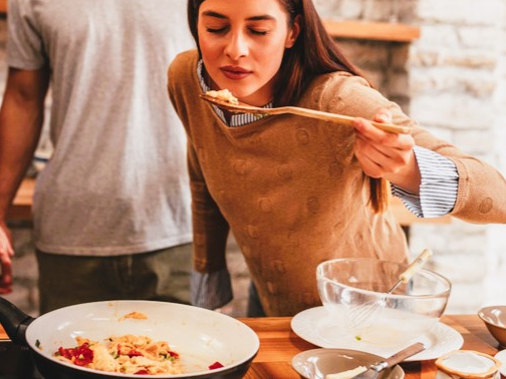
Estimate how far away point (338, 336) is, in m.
1.17
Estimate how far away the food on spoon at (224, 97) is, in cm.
135.3
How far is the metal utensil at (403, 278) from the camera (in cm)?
108.3
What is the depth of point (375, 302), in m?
1.07
